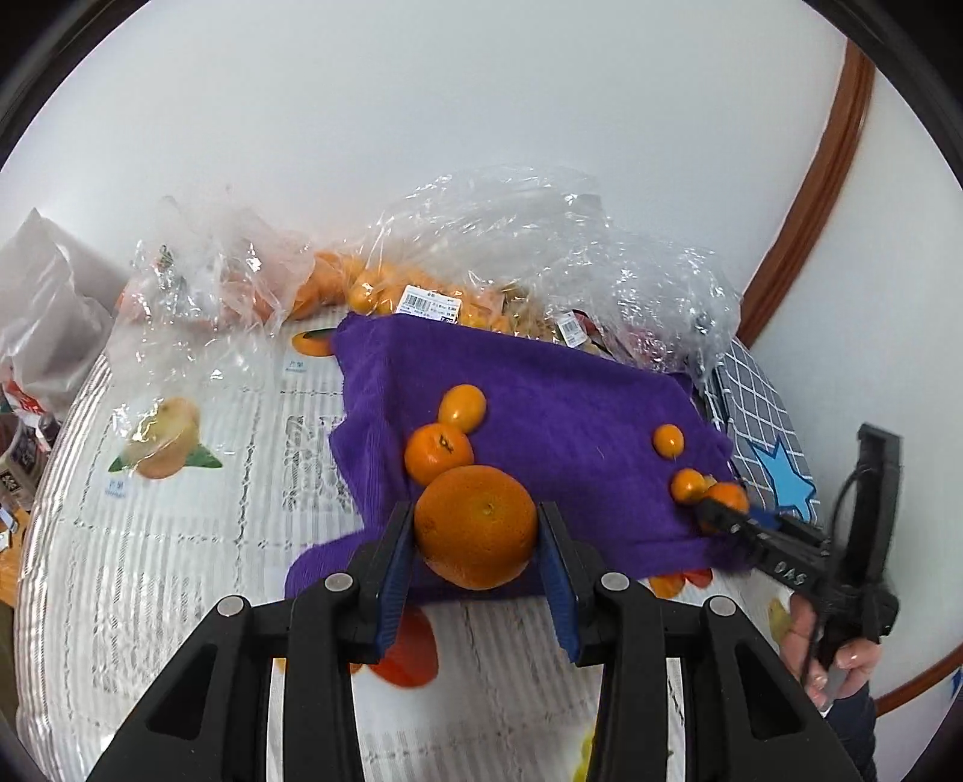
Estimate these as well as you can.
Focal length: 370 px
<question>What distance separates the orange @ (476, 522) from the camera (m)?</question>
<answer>Roughly 0.101 meters.</answer>
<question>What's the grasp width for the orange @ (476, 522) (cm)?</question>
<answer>Roughly 3.6 centimeters.</answer>
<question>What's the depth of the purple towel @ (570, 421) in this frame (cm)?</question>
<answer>Roughly 32.6 centimeters.</answer>
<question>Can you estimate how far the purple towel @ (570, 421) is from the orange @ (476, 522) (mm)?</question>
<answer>Roughly 242 millimeters.</answer>
